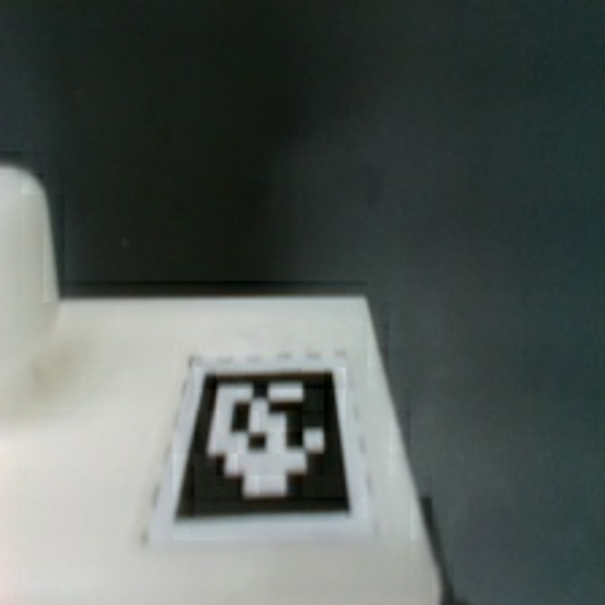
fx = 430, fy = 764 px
### Is the point at 538,568 further away from the camera than the point at 492,93?
yes

### Is the gap between the camera and the point at 244,222 smaller than 0.2 m?
yes

### how far between the point at 244,222 and the point at 109,187
about 0.039 m

### Let me know the depth of the point at 406,438.
about 0.149 m

### Using depth, how far is the point at 406,438 from the point at 501,328?
about 0.038 m

### Give the 3D distance separating the point at 538,568 and the point at 492,93.
about 0.105 m

### How far is the point at 501,328 from where the picture was taken?
about 0.142 m

### i need the depth for the point at 109,187
about 0.125 m

